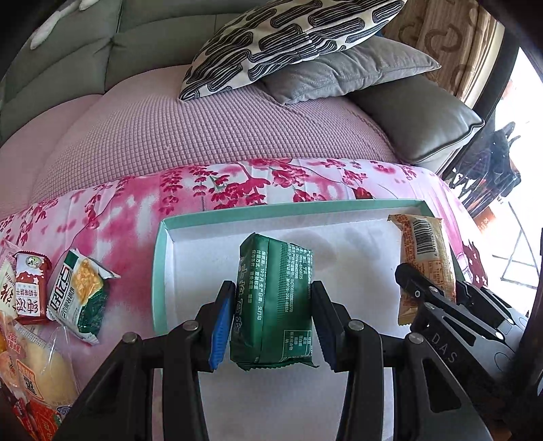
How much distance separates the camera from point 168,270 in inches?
5.58

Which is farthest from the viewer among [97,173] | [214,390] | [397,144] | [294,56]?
[397,144]

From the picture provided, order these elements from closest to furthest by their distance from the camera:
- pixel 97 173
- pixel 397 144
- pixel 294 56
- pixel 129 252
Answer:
pixel 129 252 → pixel 97 173 → pixel 294 56 → pixel 397 144

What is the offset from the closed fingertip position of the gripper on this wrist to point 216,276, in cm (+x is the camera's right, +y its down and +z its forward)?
(-4.1, -0.2, 2.2)

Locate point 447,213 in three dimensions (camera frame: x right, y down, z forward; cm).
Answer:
(29.5, -3.3, 25.5)

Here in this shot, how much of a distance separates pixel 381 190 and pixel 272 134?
0.164 meters

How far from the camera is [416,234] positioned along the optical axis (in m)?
0.144

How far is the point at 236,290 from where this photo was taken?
0.112 m

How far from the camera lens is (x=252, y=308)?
98mm

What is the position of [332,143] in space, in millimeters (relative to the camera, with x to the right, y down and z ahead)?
(95, -138, 289)

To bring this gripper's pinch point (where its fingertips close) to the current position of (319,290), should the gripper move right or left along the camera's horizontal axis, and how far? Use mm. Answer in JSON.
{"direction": "right", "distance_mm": 26}

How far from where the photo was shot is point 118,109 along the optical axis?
264mm

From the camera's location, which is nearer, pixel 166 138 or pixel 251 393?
pixel 251 393

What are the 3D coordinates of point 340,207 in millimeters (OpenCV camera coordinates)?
(65, -24, 184)

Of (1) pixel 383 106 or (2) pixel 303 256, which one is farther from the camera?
(1) pixel 383 106

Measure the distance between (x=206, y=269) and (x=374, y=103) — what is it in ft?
1.525

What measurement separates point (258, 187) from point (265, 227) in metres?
0.050

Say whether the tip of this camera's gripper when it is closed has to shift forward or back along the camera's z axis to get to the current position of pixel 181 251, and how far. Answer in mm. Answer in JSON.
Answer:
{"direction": "forward", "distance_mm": 26}

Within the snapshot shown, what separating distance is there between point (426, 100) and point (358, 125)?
0.193m

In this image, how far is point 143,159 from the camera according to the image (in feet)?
0.716

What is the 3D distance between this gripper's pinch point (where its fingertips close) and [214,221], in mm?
66

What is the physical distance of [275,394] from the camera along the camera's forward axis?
0.372 ft

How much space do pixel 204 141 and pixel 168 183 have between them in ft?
0.286

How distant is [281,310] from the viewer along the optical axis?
0.103 metres

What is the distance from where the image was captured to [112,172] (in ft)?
0.661

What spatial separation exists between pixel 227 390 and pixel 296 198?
17.9 cm

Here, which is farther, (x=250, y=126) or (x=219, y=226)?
(x=250, y=126)
